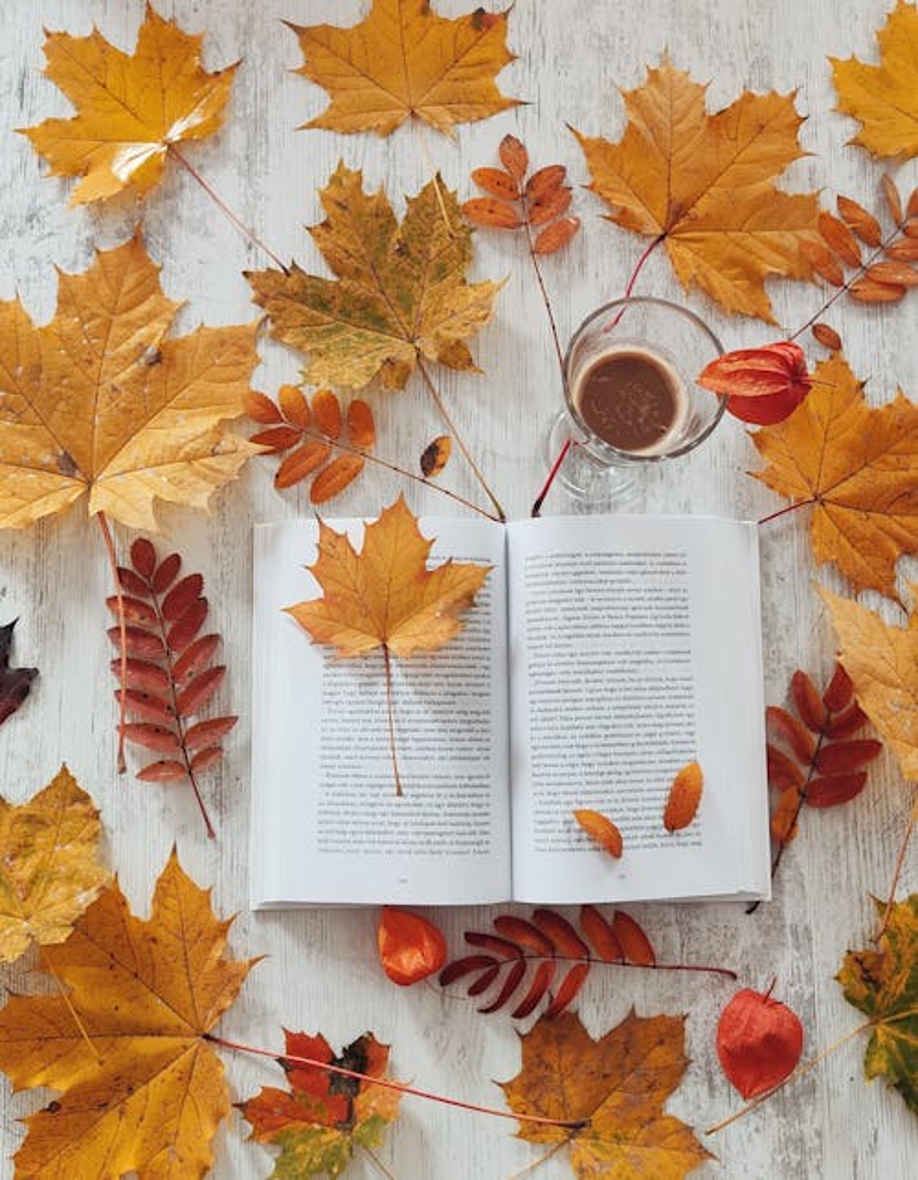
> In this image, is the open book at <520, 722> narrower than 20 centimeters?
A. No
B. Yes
A
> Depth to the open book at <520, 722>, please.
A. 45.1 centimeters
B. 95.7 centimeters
B
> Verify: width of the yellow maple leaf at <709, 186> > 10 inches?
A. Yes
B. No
B
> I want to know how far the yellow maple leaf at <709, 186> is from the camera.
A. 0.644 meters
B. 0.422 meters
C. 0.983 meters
C
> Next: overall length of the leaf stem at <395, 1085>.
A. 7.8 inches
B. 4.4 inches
A
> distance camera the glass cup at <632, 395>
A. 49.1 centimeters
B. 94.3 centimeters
B
